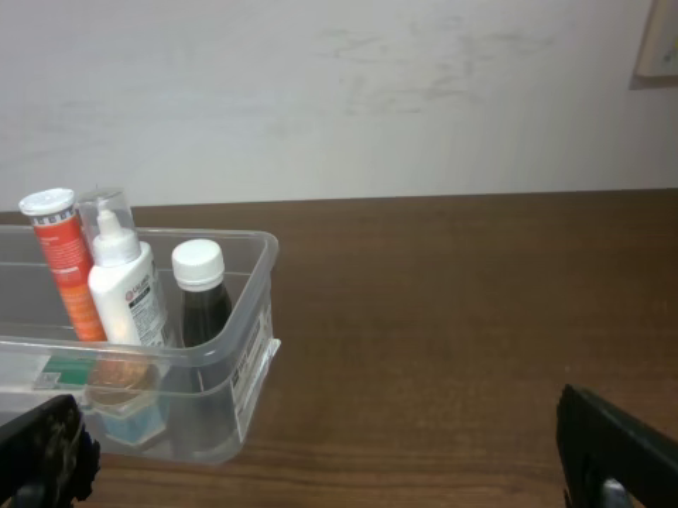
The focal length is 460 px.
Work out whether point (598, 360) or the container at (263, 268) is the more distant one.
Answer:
Point (598, 360) is farther.
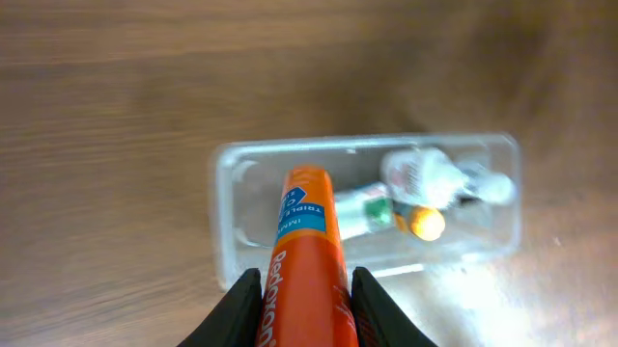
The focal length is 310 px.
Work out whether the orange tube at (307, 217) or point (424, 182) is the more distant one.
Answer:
Point (424, 182) is farther.
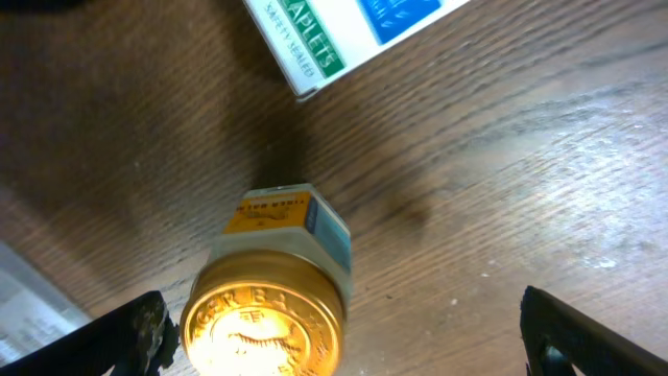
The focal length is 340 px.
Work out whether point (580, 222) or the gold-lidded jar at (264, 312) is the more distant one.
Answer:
Point (580, 222) is farther.
